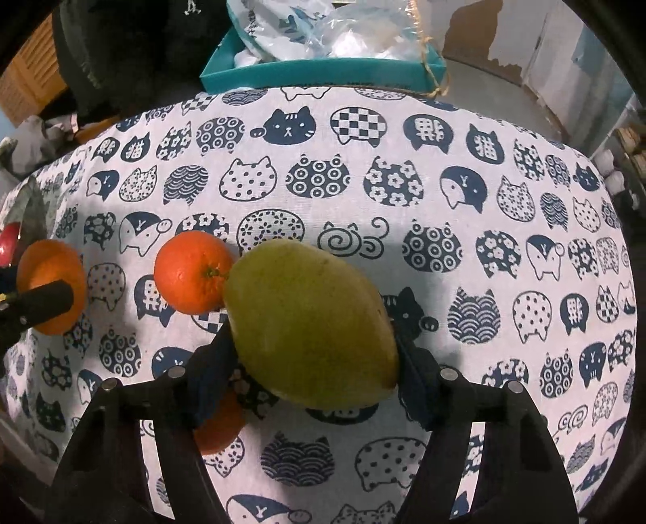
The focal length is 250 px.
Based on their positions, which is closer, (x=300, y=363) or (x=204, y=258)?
(x=300, y=363)

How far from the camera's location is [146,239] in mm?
151

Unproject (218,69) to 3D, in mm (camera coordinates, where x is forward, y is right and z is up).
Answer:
(288, -149, 303)

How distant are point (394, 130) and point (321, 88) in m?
0.069

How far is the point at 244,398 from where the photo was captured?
11.9 centimetres

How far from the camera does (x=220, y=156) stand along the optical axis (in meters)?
0.166

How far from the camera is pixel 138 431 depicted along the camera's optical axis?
57mm

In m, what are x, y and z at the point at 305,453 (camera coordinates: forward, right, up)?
(0.105, -0.003, -0.104)

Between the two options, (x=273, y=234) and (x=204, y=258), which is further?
(x=273, y=234)

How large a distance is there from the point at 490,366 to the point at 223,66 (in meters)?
0.500

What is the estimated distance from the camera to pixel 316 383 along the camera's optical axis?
0.079m

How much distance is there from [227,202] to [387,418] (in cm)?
16.5

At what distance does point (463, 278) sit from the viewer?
0.434 ft

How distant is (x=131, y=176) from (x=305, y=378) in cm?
21.6

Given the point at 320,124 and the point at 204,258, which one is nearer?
the point at 204,258

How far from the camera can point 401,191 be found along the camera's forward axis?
15.1 cm

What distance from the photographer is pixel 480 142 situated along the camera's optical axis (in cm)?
14.5
